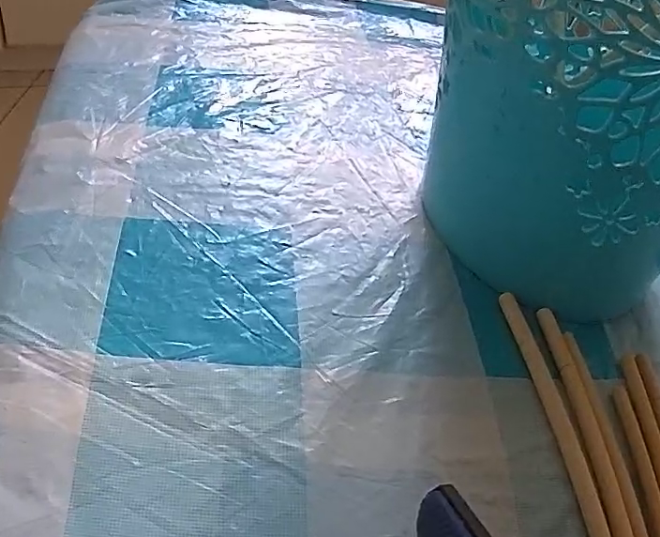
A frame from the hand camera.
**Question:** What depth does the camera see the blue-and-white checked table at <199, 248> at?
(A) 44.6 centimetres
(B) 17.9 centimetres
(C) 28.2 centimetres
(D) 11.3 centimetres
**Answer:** B

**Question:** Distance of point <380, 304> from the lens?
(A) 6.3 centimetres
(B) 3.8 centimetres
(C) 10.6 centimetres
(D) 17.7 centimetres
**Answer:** D

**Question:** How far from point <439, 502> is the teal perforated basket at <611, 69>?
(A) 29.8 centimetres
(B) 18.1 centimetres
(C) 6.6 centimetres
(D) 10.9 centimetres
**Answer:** D

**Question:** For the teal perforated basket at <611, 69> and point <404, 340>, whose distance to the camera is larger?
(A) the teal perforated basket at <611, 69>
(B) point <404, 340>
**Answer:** B

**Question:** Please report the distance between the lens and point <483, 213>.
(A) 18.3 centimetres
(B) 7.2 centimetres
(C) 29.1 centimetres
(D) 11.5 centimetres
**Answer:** A

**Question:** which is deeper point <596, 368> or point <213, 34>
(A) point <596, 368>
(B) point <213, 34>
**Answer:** B

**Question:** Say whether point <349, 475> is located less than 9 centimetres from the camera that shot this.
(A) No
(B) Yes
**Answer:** A

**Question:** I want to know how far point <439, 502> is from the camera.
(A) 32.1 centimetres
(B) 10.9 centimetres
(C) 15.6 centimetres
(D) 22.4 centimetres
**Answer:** B

